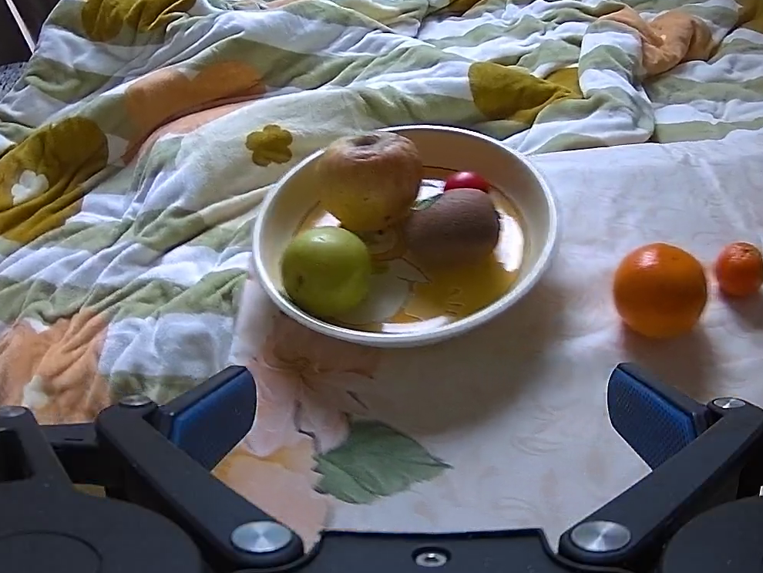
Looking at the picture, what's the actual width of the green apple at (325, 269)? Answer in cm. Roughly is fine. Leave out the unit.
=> 5
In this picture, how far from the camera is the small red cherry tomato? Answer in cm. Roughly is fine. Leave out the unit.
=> 39
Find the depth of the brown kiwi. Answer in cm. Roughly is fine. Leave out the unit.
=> 34
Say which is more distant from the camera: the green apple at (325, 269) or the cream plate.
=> cream plate
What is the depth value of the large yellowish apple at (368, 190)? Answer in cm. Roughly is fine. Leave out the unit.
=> 35
